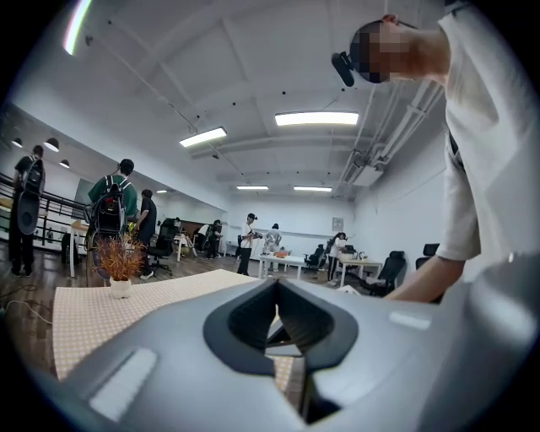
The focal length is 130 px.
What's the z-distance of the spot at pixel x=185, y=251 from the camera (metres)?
It's roughly 3.844 m from the lens.
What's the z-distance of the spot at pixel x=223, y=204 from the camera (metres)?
It's roughly 5.478 m from the lens.
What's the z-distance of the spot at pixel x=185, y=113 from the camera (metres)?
It's roughly 2.161 m from the lens.
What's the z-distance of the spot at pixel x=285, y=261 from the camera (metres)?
It's roughly 2.248 m from the lens.
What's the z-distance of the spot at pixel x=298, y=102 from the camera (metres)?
It's roughly 1.923 m from the lens.
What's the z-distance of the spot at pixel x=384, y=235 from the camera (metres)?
It's roughly 2.461 m from the lens.
